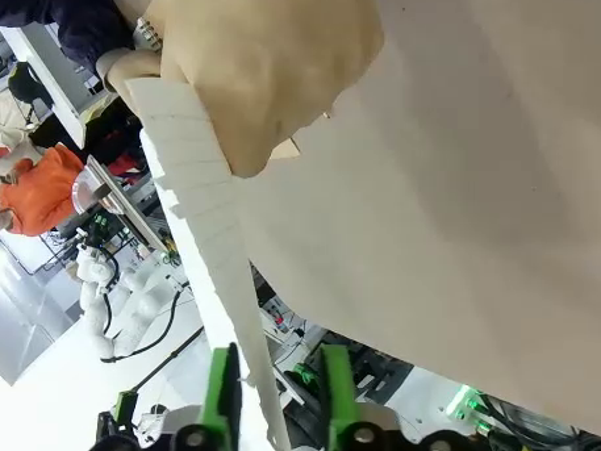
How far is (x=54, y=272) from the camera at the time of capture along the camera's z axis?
535.9cm

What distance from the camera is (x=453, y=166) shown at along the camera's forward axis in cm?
28.4

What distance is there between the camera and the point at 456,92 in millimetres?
240

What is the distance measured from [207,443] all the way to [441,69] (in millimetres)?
216

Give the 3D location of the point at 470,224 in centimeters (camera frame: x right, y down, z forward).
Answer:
(11.5, -0.2, 30.9)

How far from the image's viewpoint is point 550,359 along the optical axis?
332 mm

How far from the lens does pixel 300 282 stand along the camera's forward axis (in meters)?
0.72

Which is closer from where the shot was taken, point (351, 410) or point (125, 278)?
point (351, 410)

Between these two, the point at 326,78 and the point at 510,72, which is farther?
the point at 510,72

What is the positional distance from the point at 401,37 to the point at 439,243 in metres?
0.17

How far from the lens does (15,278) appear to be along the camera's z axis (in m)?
4.88

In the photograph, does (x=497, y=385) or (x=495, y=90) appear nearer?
(x=495, y=90)

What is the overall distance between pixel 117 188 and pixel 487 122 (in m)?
2.03

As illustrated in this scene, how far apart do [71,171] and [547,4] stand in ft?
10.98

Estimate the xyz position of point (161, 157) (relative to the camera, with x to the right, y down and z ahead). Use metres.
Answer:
(-0.040, -0.020, 0.134)

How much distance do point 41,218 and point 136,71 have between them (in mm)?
2979

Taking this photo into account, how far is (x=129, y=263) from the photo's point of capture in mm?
2732

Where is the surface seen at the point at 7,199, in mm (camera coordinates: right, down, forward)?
(-2024, -201, 2870)

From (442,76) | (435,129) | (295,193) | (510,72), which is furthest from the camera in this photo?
(295,193)

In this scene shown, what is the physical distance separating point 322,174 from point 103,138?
3252 millimetres

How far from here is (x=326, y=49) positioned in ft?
0.54

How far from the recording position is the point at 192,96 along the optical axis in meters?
0.16

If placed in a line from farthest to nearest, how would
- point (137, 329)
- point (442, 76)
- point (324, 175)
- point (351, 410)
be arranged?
point (137, 329)
point (324, 175)
point (442, 76)
point (351, 410)
